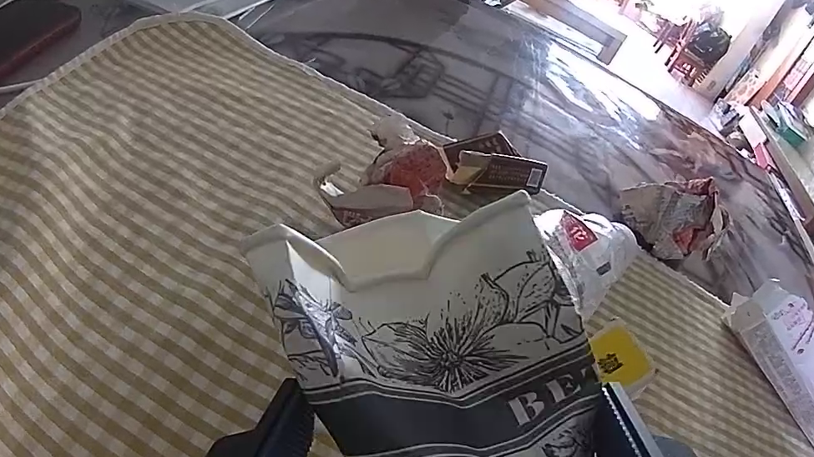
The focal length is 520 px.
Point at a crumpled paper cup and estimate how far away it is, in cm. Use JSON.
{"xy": [445, 336], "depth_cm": 10.4}
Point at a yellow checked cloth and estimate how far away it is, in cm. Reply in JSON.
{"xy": [78, 286], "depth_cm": 16.7}
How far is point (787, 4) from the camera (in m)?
3.611
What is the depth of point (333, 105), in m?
0.322
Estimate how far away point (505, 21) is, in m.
0.626
